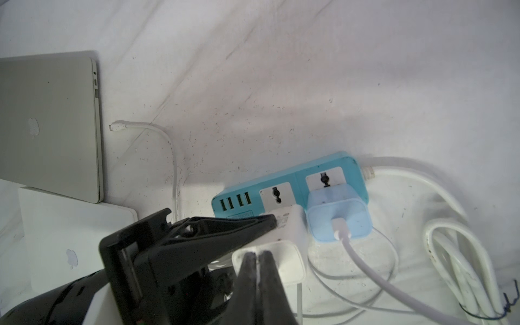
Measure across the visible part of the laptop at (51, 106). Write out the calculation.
Real size: about 21.4 cm
Edges: (51, 58), (51, 191)
Size in the image = 191 - 58 = 133 px
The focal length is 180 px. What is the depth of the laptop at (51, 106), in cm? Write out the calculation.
Distance from the camera = focal length * real size / size in the image = 180 * 21.4 / 133 = 29.0 cm
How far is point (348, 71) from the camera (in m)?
0.183
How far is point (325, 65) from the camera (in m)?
0.188
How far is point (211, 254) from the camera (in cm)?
12.0
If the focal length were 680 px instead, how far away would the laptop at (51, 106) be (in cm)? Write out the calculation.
Distance from the camera = focal length * real size / size in the image = 680 * 21.4 / 133 = 109.4 cm
